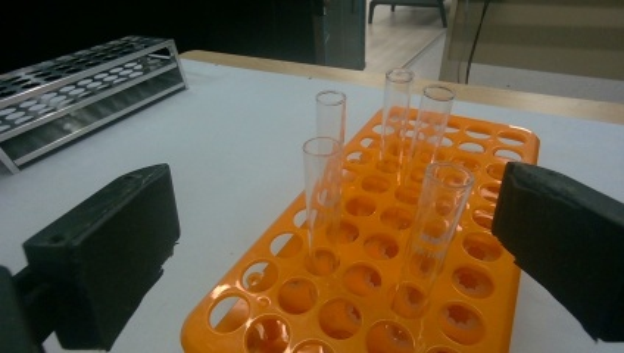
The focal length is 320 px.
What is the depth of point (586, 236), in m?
0.06
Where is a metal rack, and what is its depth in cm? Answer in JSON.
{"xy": [65, 94], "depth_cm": 37.2}
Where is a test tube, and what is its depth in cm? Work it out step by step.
Pixel: (321, 147)
Opposite edges: (306, 205), (339, 205)
Size in pixels = 339 - 306 = 33 px
Real size: about 1.4 cm
Distance = focal length * real size / size in pixels = 320 * 1.4 / 33 = 13.6 cm
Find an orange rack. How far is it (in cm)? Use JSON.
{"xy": [275, 309], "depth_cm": 14.3}
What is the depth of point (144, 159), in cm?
34.4
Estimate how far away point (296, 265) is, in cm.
16.1
